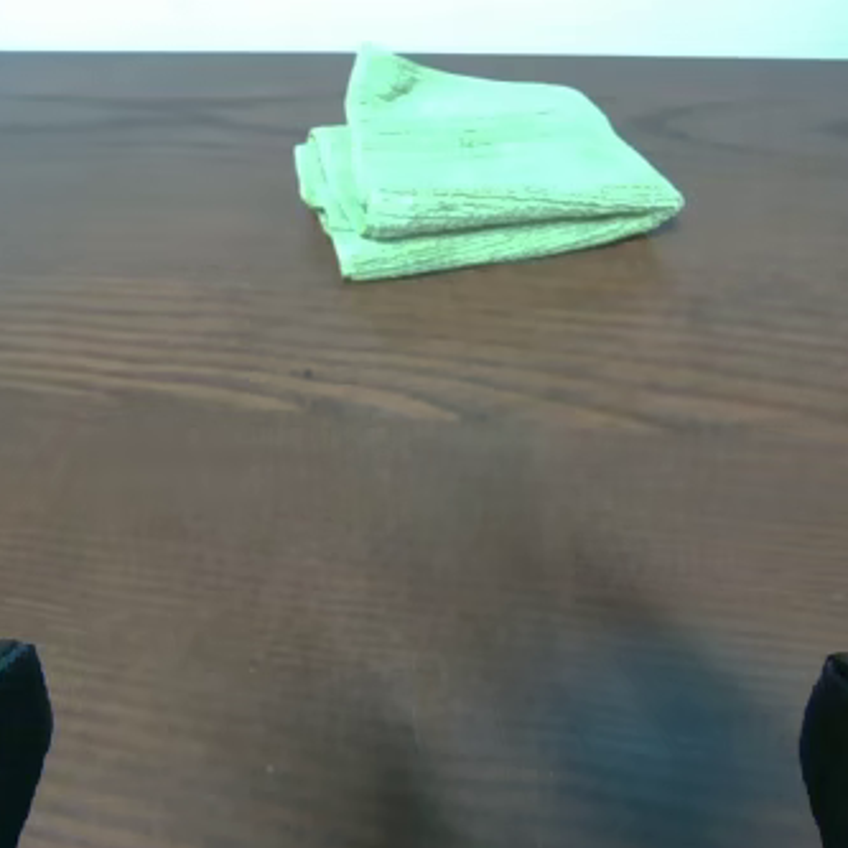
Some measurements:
The cloth at pixel column 472, row 171 within 0.17 meters of the fingers' ends?
Nope
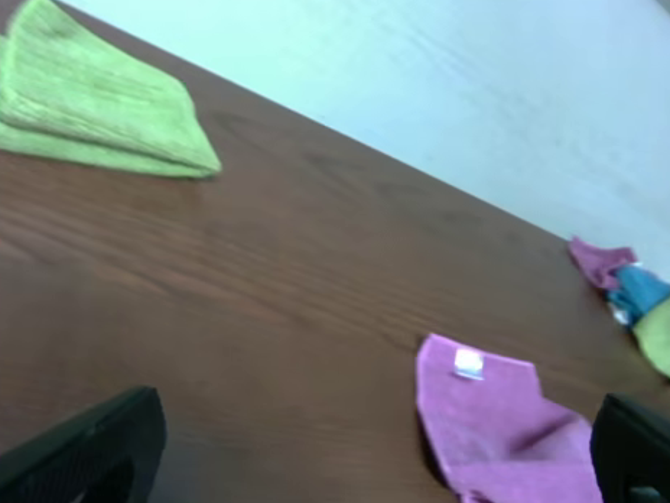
The small white tag at pixel column 468, row 360 within 0.1 meters of the fingers' ends?
Nope
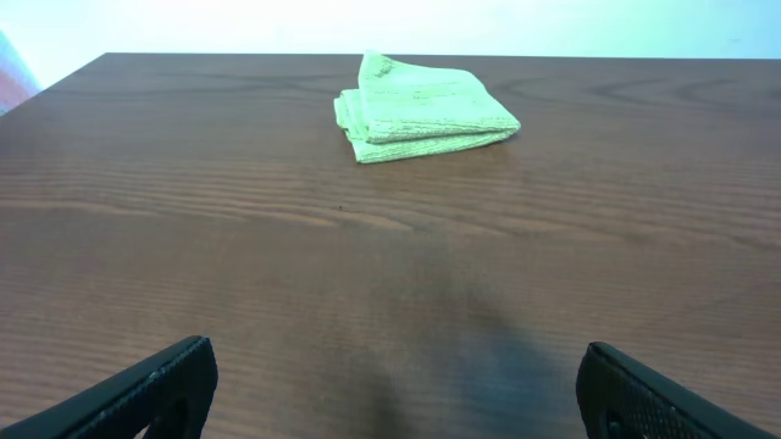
The cloth at pixel column 419, row 110 within 0.16 meters of the fingers' ends?
Nope
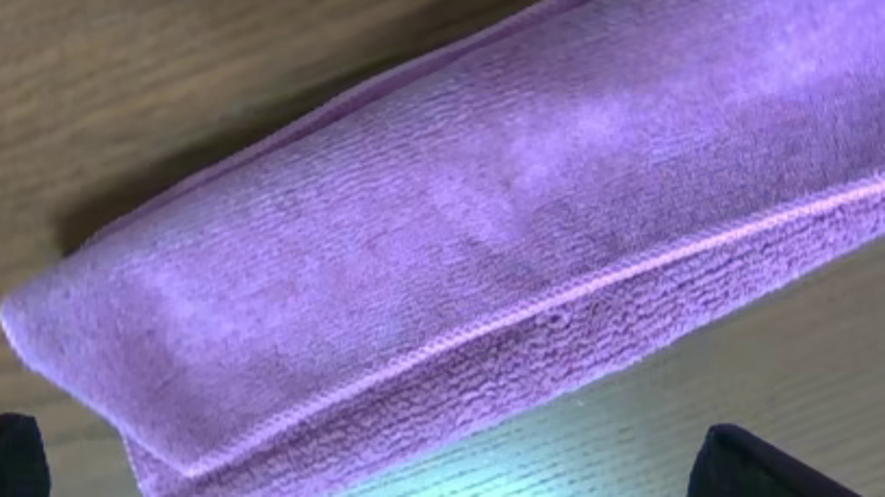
The purple cloth at pixel column 621, row 161 within 0.067 meters of the fingers' ends?
Nope
